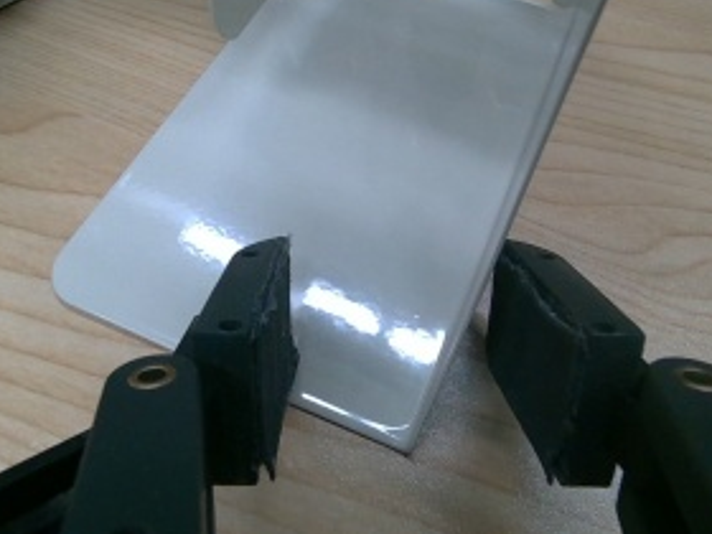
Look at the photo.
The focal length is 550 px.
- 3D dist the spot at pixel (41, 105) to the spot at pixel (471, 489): 14.2 cm.
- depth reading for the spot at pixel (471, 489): 9.8 cm.
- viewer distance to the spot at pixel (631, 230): 12.5 cm.
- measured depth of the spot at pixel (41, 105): 14.7 cm.
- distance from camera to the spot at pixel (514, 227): 12.6 cm.
